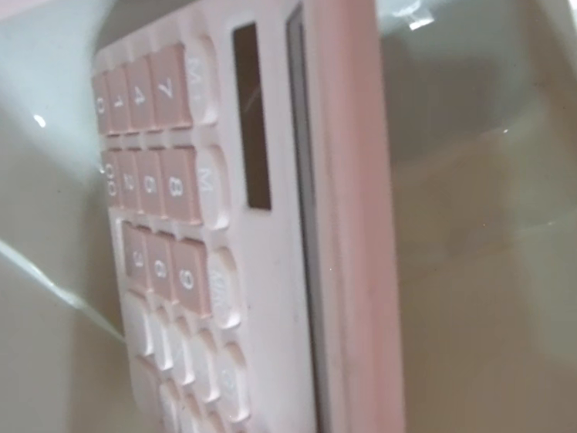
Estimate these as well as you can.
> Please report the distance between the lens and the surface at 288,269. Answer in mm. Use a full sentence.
The camera sees the surface at 288,269 at a depth of 92 millimeters.
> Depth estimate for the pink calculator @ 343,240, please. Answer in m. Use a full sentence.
The depth of the pink calculator @ 343,240 is 0.070 meters.
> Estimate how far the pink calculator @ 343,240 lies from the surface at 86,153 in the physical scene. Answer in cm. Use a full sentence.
The Euclidean distance from the surface at 86,153 to the pink calculator @ 343,240 measures 16.2 centimeters.
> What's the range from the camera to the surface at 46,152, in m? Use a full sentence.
The distance from the camera to the surface at 46,152 is 0.210 meters.
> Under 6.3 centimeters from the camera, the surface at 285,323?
no
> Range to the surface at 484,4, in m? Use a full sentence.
Relative to the camera, the surface at 484,4 sits at a depth of 0.151 meters.
